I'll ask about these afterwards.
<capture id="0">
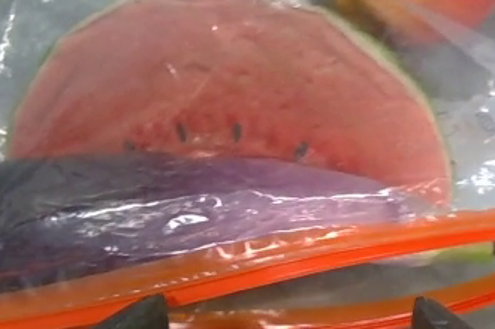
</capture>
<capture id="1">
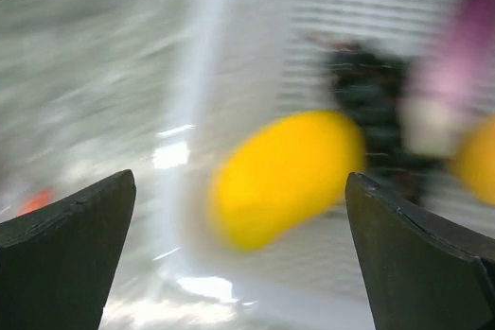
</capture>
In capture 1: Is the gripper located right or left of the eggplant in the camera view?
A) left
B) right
A

